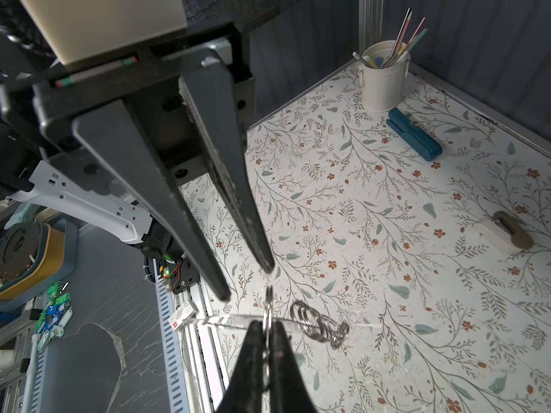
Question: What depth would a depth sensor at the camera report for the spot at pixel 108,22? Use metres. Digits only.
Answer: 0.08

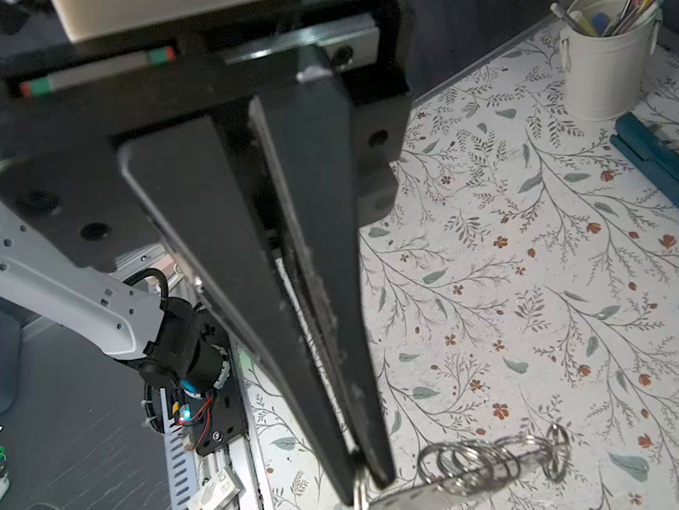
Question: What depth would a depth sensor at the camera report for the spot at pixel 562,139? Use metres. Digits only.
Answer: 0.58

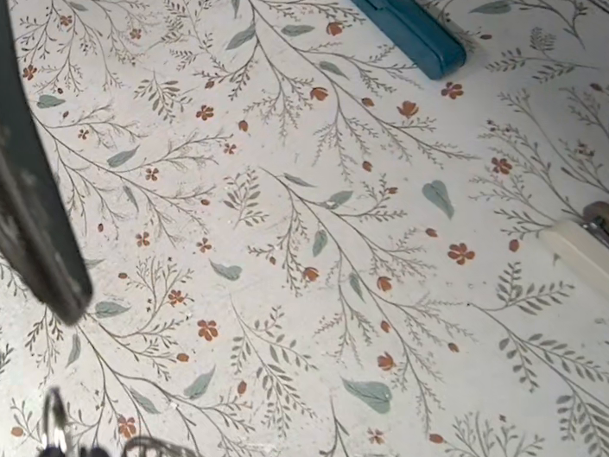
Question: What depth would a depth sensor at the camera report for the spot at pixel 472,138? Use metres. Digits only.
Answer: 0.57

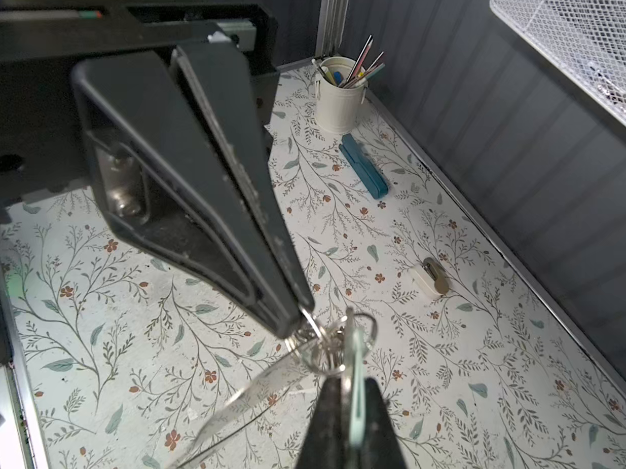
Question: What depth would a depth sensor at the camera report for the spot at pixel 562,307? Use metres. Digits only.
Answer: 0.61

